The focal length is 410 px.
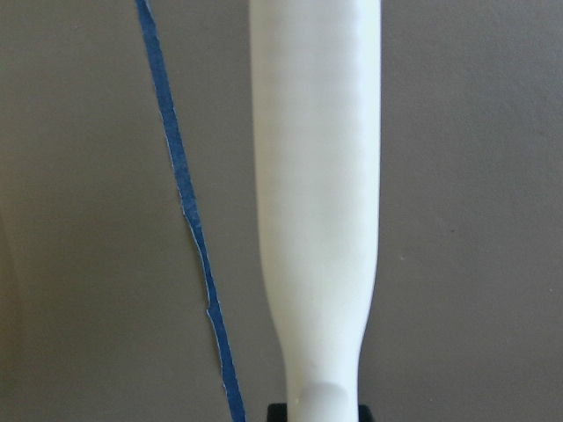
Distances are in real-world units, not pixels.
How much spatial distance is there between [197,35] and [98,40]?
65mm

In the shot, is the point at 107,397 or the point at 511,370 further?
the point at 107,397

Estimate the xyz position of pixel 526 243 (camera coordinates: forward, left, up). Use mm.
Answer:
(234, -140, -19)

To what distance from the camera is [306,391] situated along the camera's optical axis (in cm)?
11.2

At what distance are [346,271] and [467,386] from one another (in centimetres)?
19.2

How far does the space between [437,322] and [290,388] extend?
0.532 ft

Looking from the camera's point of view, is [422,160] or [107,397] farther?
[107,397]

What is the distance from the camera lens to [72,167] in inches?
10.67

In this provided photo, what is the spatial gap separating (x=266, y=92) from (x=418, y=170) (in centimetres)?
15.0

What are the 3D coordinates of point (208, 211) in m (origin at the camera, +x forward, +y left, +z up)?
(0.260, 0.048, -0.001)

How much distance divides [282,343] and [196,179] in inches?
6.40

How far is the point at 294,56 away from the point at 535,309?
0.716 ft

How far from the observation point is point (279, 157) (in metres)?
0.112

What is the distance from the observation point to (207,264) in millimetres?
265

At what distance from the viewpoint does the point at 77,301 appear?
0.284 metres

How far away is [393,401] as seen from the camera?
0.846ft

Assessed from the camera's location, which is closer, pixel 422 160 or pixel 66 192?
pixel 422 160

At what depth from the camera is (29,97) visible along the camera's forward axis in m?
0.269

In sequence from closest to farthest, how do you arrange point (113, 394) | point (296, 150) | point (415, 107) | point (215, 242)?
point (296, 150)
point (415, 107)
point (215, 242)
point (113, 394)

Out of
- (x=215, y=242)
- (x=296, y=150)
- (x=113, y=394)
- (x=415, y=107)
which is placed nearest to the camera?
(x=296, y=150)

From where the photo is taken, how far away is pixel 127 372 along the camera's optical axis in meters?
0.286

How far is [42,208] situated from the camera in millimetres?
279

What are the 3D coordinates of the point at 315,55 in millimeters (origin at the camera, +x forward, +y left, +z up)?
(108, -9, 41)
